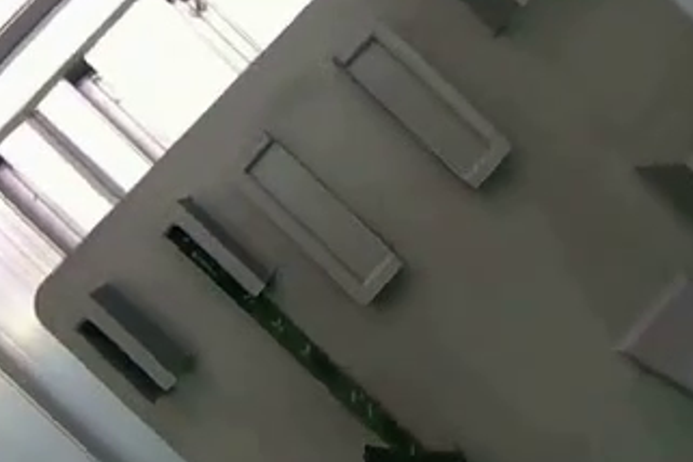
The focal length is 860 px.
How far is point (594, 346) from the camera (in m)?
0.265
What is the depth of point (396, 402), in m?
0.263
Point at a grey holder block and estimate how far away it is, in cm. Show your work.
Location: (378, 63)
Endpoints: (359, 41), (492, 170)
Size in pixels = sqrt((492 - 359)^2 + (170 - 41)^2) = 185 px
True size ≈ 5.5 cm
Distance from the camera = focal length * true size / size in pixels = 860 * 5.5 / 185 = 25.6 cm
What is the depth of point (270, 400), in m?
0.262
